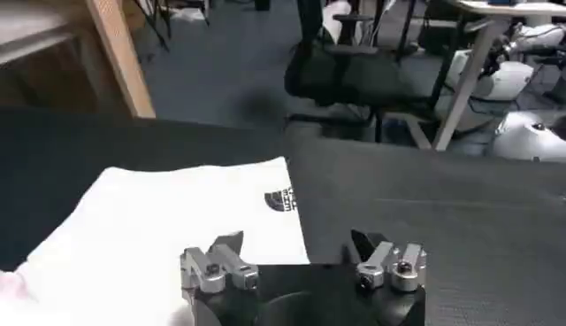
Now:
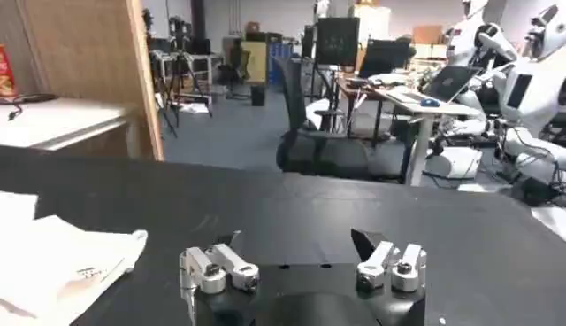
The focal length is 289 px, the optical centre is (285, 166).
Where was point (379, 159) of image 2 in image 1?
[407, 78]
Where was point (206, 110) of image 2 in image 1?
[202, 17]
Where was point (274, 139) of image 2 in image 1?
[284, 53]
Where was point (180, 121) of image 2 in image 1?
[173, 32]
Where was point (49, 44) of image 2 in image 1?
out of view
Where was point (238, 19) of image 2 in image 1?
out of view
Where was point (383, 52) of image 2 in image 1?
out of view
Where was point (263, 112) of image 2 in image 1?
[269, 17]
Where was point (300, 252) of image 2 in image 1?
out of view
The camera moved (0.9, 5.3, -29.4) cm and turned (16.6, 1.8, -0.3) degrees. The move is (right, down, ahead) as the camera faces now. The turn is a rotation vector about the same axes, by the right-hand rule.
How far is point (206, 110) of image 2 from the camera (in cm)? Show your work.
In image 1: (202, 17)
Lens distortion: small
Without the rotation = (202, 17) rotated by (-16.6, -1.8, 0.3) degrees = (201, 110)
Disparity in x = 201 - 206 = -5 px, too small to triangulate
Depth by eye: about 472.4 cm
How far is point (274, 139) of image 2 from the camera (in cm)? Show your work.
In image 1: (284, 53)
Lens distortion: small
Without the rotation = (284, 53) rotated by (-16.6, -1.8, 0.3) degrees = (276, 142)
Disparity in y = 142 - 139 = 3 px, too small to triangulate
Depth by eye: about 366.1 cm
